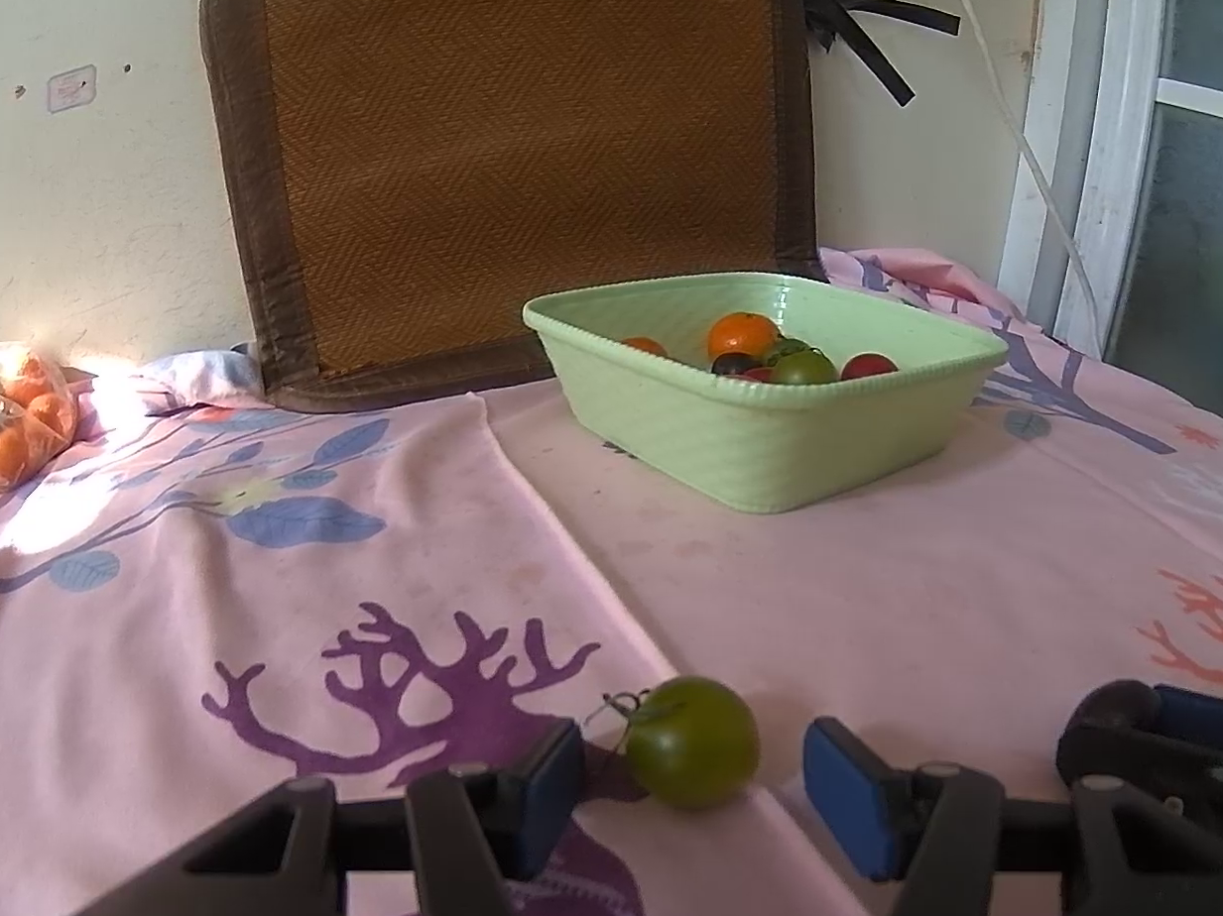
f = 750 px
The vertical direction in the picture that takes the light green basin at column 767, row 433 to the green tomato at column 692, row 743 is down.
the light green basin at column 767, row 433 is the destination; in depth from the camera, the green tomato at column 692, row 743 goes farther
